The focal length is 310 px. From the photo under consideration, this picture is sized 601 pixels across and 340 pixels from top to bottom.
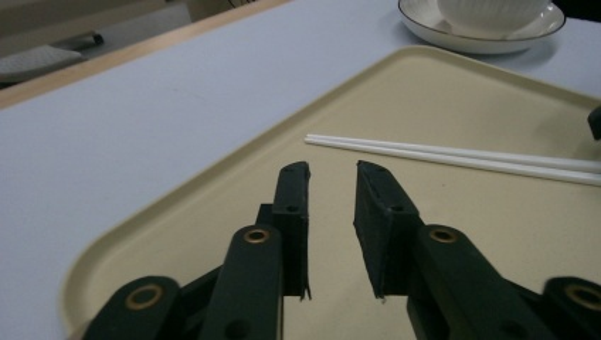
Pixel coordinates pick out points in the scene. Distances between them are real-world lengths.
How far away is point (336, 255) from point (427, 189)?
0.082 metres

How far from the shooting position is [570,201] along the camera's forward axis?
0.200 meters

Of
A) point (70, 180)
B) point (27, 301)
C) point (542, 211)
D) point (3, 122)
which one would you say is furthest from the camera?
point (3, 122)

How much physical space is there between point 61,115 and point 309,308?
295 mm

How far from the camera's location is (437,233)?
72 millimetres

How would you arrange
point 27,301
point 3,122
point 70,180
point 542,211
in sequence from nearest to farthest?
point 27,301, point 542,211, point 70,180, point 3,122

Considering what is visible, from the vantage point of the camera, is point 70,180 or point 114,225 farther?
point 70,180

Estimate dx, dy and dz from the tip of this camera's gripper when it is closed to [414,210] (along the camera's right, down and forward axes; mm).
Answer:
(18, 2, -38)

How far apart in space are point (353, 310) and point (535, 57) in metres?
0.347

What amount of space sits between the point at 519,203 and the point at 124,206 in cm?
26.7

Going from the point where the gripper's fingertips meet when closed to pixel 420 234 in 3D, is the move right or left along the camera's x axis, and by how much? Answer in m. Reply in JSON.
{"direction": "right", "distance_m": 0.018}

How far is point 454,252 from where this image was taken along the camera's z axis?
0.211 ft

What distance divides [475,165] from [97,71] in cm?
43.4

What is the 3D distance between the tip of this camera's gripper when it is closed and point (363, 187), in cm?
2.2

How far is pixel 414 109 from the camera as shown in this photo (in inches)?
10.77

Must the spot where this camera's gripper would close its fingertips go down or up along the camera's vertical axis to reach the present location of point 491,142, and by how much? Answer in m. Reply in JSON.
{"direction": "up", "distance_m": 0.030}

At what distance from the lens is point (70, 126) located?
278mm

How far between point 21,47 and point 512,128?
1393mm

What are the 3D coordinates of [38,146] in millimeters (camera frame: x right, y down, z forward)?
(-224, -20, 261)

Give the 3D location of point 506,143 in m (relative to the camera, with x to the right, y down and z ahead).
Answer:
(0.161, -0.021, 0.240)

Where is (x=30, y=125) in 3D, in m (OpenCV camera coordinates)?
(-0.250, -0.042, 0.282)

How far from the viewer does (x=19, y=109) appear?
300 mm

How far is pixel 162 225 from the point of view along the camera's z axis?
7.81 inches

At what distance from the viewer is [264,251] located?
0.213 ft

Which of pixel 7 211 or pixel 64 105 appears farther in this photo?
pixel 64 105

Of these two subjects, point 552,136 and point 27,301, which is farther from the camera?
point 552,136

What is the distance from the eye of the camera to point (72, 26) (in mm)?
1079
